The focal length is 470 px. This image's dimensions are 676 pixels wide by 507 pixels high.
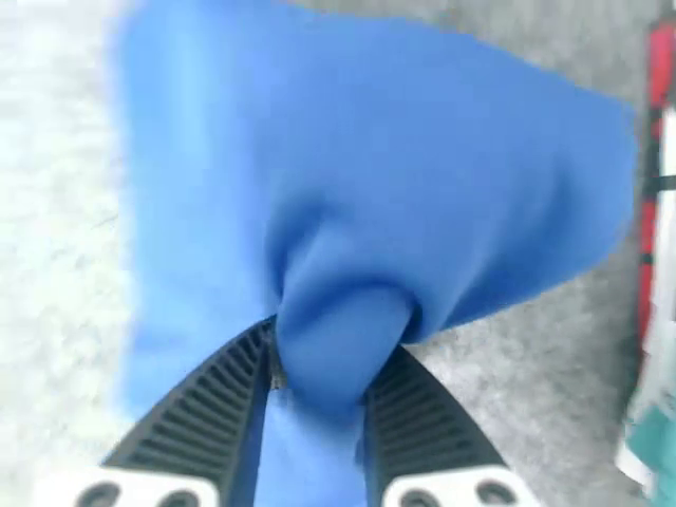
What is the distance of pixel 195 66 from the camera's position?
0.154m

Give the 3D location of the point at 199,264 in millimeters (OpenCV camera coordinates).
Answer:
(-55, 4, 174)

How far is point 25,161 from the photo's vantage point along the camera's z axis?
18.9 centimetres

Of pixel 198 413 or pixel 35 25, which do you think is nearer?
pixel 198 413

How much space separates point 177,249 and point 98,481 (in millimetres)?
112

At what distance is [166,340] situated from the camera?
18.6 cm

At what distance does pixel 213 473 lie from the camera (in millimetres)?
81

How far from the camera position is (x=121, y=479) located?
2.89 inches

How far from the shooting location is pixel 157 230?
0.176 metres

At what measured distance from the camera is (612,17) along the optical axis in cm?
14.9

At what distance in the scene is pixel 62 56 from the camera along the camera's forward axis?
0.174m

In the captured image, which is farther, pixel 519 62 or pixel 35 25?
pixel 35 25

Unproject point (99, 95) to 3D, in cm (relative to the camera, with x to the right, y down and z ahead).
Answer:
(-9.2, -5.9, 17.7)

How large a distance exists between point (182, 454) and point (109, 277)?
14.0 centimetres

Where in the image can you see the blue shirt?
[370, 160]

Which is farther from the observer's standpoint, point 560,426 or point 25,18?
point 560,426

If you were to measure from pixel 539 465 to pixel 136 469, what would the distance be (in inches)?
7.07

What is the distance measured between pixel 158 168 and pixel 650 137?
0.545ft
